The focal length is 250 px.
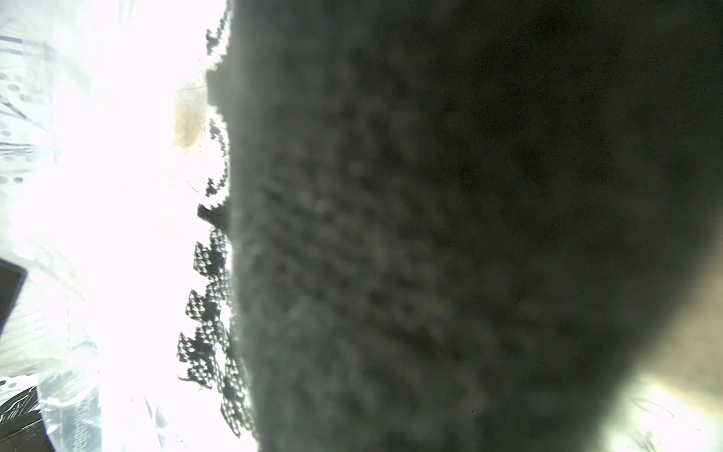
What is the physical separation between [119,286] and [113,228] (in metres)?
0.085

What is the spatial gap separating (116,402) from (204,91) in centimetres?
43.3

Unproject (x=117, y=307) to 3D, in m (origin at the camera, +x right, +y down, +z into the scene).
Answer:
(-0.381, 0.120, 0.400)

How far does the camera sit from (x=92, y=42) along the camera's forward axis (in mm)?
332

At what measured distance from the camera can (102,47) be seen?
317mm

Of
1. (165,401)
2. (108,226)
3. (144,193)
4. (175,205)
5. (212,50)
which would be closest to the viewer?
(212,50)

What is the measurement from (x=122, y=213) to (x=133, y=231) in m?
0.037

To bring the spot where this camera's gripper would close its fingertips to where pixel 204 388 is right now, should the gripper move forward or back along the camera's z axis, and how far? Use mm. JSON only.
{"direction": "forward", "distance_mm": 181}

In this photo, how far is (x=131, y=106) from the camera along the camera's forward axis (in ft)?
0.968

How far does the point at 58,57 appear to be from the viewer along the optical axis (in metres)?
0.409

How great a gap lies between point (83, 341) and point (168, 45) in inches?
21.05

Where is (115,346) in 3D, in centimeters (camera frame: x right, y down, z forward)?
(-40.6, 18.8, 42.4)

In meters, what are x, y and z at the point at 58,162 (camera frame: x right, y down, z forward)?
(-0.567, -0.113, 0.478)

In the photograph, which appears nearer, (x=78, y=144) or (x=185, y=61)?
(x=185, y=61)

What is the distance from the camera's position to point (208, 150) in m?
0.226

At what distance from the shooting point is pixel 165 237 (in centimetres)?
28.8

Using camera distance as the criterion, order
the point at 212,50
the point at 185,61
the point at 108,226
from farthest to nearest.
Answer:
1. the point at 108,226
2. the point at 185,61
3. the point at 212,50

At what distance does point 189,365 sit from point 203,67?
292 millimetres

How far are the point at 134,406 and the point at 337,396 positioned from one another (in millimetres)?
476

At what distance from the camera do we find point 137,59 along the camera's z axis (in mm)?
277

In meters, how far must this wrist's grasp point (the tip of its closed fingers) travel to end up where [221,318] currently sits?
0.186

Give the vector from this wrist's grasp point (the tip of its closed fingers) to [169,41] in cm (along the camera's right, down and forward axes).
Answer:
(-17.9, -21.4, 14.4)

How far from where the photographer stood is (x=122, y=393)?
37.1 centimetres

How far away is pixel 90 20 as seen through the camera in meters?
0.328

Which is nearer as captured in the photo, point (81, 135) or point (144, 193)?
point (144, 193)

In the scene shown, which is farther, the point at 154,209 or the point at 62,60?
the point at 62,60

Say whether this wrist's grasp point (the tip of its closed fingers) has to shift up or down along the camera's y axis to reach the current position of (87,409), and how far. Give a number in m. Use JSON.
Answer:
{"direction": "down", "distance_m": 0.187}
